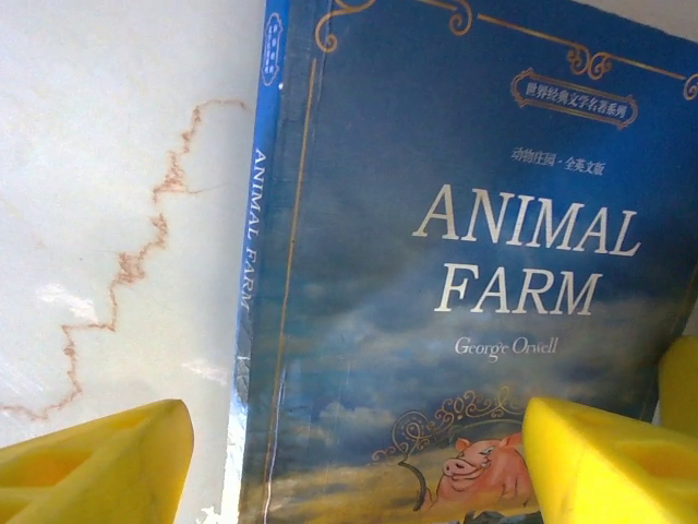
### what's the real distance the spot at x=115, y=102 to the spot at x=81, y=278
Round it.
4 centimeters

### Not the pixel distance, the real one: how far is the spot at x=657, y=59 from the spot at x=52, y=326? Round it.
16 centimeters

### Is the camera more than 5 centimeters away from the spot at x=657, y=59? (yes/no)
Yes

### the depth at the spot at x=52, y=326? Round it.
10 centimeters

